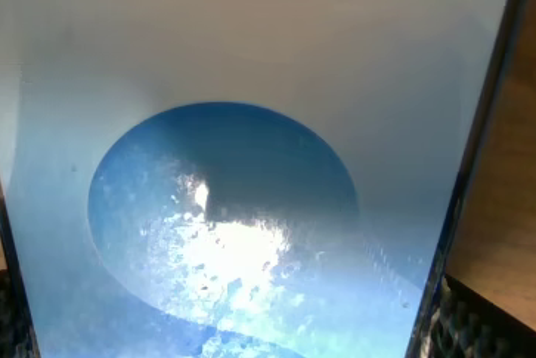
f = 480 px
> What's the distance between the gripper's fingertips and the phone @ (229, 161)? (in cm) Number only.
3.5
